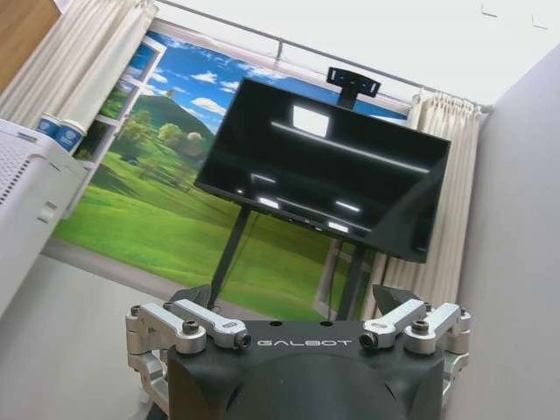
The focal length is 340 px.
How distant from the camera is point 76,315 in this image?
56.04 inches

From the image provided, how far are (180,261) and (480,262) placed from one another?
49.72 inches

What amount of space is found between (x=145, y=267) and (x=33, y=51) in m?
1.178

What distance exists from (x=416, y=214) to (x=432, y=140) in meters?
0.352

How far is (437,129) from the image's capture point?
1.663 m

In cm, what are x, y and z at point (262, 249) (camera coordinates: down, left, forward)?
(16.7, 5.8, 155.9)

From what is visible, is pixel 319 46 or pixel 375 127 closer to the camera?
pixel 375 127

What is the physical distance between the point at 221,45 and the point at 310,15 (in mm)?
567

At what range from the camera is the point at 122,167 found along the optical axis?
163.6 centimetres

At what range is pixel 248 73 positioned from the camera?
184.5 centimetres

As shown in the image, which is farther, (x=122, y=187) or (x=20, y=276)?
(x=122, y=187)

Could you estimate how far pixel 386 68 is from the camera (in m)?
1.819

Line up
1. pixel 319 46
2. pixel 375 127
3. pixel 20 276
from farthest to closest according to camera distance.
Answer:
pixel 319 46 > pixel 375 127 > pixel 20 276

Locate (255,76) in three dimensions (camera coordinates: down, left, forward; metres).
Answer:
(-0.730, 0.106, 1.833)

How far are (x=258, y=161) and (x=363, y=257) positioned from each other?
58.9 centimetres

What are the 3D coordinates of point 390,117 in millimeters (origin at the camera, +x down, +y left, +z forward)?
(-503, -607, 1806)

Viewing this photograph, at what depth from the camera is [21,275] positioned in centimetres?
123.1

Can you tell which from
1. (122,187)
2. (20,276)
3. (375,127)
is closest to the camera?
(20,276)

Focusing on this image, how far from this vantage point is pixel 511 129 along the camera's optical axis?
1.526 meters

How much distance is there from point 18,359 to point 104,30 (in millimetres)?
1550

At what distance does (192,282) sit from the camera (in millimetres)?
1493

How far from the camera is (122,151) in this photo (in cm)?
166.1
